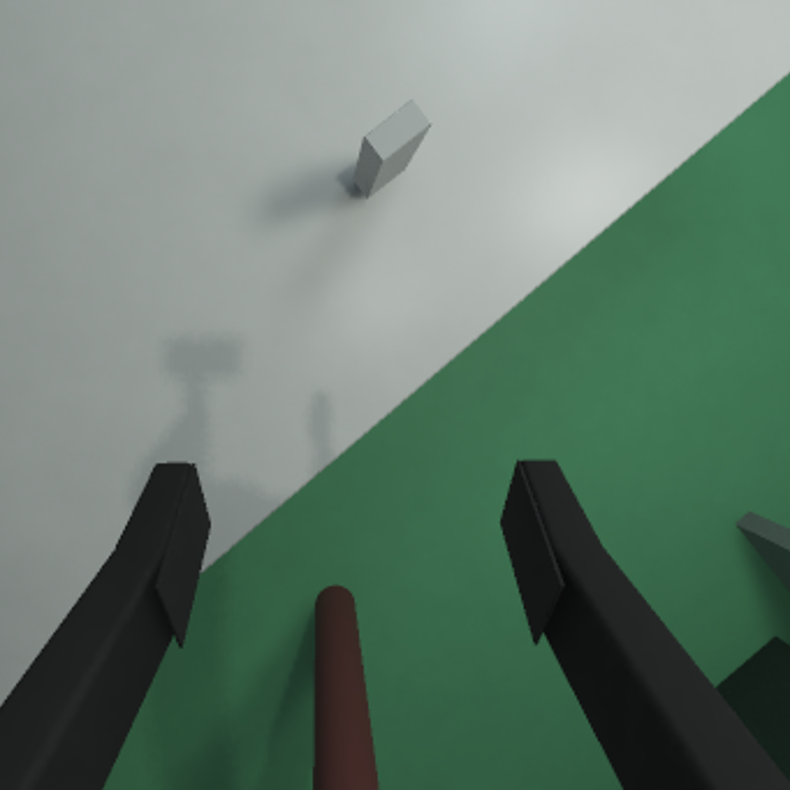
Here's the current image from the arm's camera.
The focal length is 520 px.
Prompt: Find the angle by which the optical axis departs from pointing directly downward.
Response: 12°

